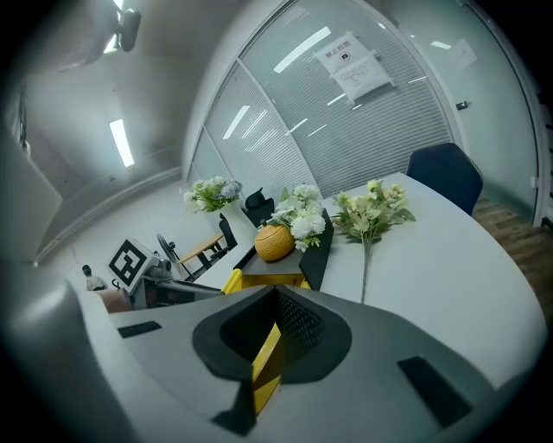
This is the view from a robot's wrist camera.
What is the true 3D distance from the surface at column 178, row 298 to the surface at column 174, row 294? Answer in cm.
About 0.8 centimetres.
Between the surface at column 248, row 185 and the surface at column 178, row 298, which is at greater depth?
The surface at column 248, row 185.
From where this photo was taken, how far away is the surface at column 220, row 138? Answer in cm.
About 155.9 centimetres.
What distance separates the surface at column 384, row 173 from the camera? Answer in cm.
About 73.6 centimetres.
the surface at column 332, row 238 further than 20 centimetres from cam
True or false?
True.
How far does the surface at column 164, row 150 lie from the point of view of this shot? Answer in cm.
About 241.6 centimetres.
Give me the range from the camera to the surface at column 174, row 294. Answer in cm.
About 14.6 centimetres.
